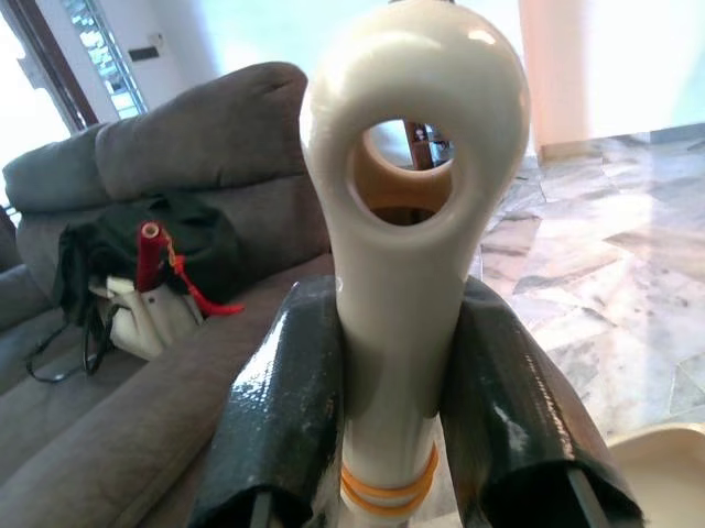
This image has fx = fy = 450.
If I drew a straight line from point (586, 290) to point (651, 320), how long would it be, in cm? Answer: Straight line: 21.5 centimetres.
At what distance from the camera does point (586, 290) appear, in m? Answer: The camera is 1.356 metres from point (586, 290).
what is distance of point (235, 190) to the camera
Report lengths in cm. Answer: Looks like 88.5 centimetres.
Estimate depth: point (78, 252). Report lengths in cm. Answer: Somewhere near 89.1 centimetres.
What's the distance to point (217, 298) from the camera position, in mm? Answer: Close to 816 millimetres.
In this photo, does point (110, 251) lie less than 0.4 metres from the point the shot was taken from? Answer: nope
